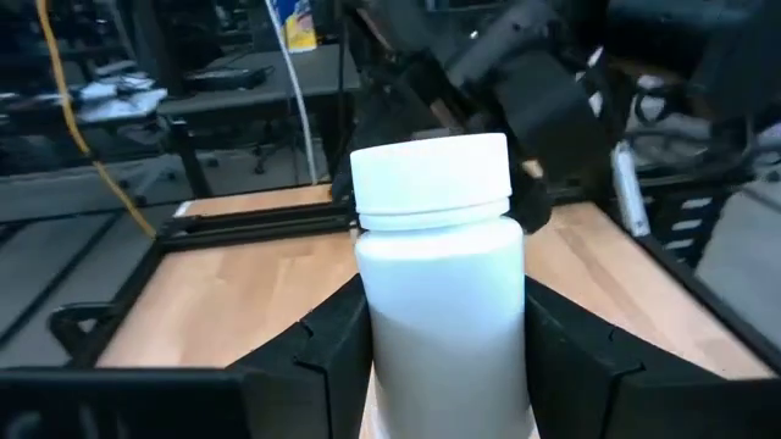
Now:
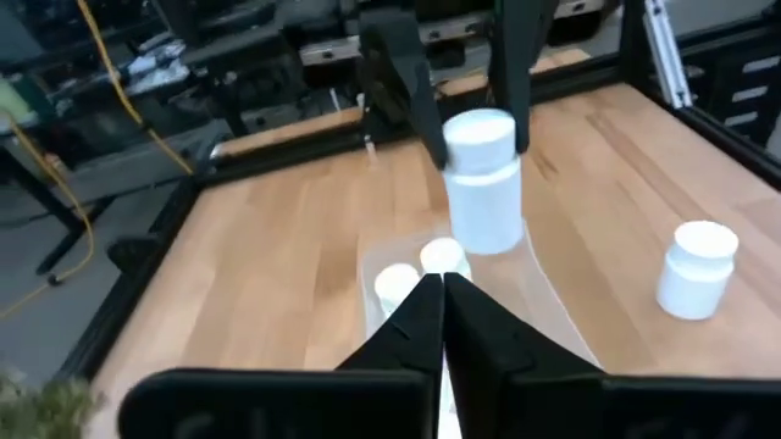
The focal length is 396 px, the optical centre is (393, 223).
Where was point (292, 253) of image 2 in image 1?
hidden
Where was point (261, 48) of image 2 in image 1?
[246, 110]
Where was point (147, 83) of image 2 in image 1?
[101, 113]
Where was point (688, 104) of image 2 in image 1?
[646, 233]
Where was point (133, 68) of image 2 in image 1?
[87, 94]
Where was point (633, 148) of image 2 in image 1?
[603, 269]
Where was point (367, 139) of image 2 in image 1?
[353, 225]
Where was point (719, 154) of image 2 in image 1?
[675, 286]
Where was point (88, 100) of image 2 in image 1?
[28, 121]
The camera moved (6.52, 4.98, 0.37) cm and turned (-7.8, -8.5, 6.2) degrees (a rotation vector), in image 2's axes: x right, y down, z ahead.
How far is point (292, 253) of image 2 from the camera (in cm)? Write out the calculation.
Same point in image 1: hidden, so can't triangulate
Depth ≈ 49.6 cm
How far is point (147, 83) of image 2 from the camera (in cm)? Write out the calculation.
Same point in image 1: (101, 113)
Lens distortion: small
Corrected for the turn = (101, 113) rotated by (7.8, 8.5, -6.2) degrees = (162, 94)
Parallax in x = 162 − 147 = 15 px
Pixels from centre = 162 − 393 = -231 px
Depth = (focal length × move right − pixels from centre × move ahead) ÷ parallax = (396 × 6.52 − (-231) × 0.37) ÷ 15 = (2581.92 − (-85.47)) ÷ 15 = 2667.39 ÷ 15 = 177.8 cm
